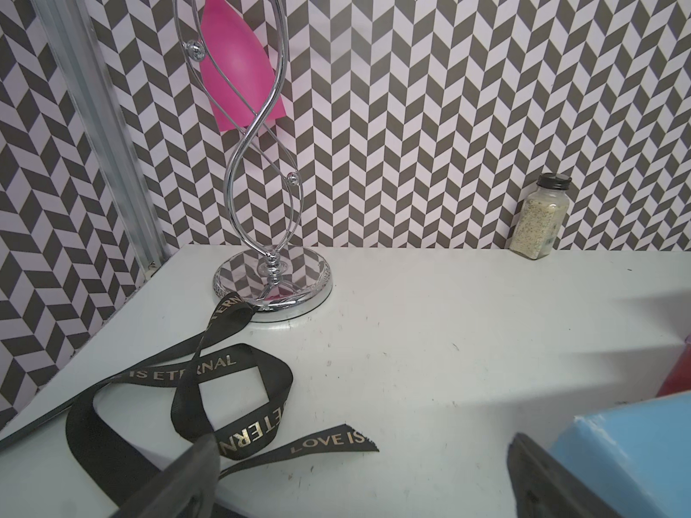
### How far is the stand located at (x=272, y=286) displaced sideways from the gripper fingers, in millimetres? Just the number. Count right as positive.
-81

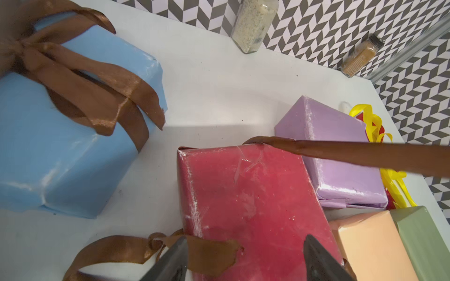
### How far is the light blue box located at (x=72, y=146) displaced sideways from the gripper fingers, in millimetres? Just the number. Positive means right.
-103

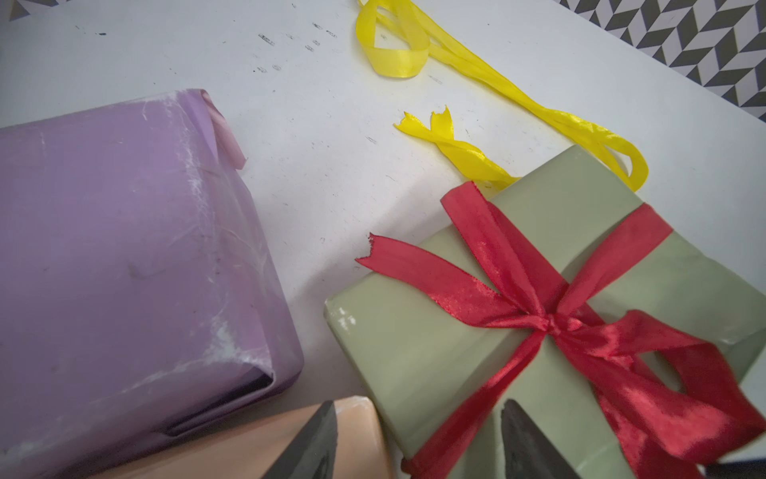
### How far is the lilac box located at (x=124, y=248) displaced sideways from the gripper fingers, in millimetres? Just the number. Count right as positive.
-107

